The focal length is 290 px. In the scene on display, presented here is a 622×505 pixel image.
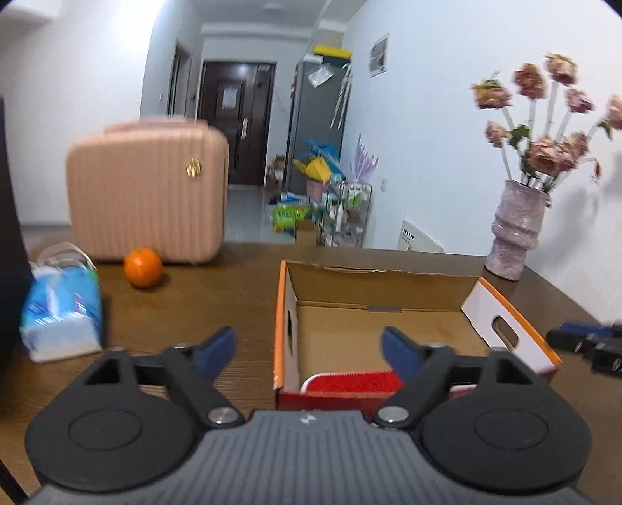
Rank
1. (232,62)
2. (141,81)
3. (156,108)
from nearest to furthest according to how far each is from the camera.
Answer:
(141,81)
(156,108)
(232,62)

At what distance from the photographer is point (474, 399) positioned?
2.32 inches

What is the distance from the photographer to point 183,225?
0.449 m

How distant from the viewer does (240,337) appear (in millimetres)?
347

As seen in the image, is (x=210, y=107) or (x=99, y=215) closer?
(x=99, y=215)

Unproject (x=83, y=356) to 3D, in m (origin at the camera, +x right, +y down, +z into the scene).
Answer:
(-0.270, 0.115, 0.254)

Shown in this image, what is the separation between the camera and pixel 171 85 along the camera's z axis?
272.4 centimetres

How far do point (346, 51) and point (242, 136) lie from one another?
2.297 meters

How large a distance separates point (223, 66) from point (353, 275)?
4.738 meters

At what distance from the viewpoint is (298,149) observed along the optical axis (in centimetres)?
287.0

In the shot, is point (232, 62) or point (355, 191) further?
point (232, 62)

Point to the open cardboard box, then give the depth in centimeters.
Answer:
(505,311), 34.9 centimeters

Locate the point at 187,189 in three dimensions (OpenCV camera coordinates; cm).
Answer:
(-19.5, -11.2, 42.6)

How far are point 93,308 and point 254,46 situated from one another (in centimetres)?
482.9

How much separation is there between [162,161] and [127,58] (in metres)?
2.545

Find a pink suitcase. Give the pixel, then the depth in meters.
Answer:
(148,190), 0.411 meters

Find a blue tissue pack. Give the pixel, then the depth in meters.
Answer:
(62, 307), 0.238 meters

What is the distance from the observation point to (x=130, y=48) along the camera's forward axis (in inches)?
66.80

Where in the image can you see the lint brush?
[352, 382]

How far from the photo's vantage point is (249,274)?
1.624 ft

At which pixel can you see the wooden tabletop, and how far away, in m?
[218,295], 0.423 m

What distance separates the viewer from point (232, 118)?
412.1 cm
